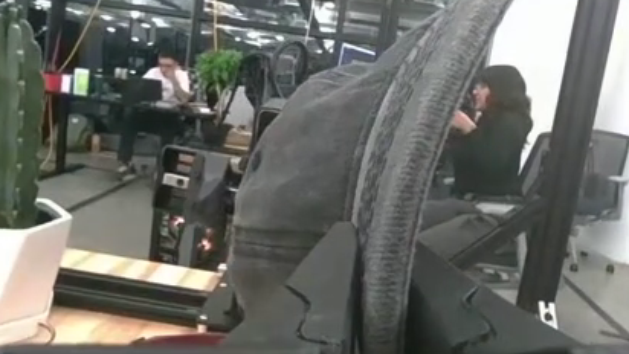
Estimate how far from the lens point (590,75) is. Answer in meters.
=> 0.56 m
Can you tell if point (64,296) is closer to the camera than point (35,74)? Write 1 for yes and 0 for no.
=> 0
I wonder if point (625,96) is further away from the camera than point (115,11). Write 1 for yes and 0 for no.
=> 0
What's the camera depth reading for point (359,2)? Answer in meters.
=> 3.89 m
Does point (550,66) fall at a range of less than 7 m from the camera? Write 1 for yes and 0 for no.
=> 1
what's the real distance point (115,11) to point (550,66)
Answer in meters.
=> 3.70 m
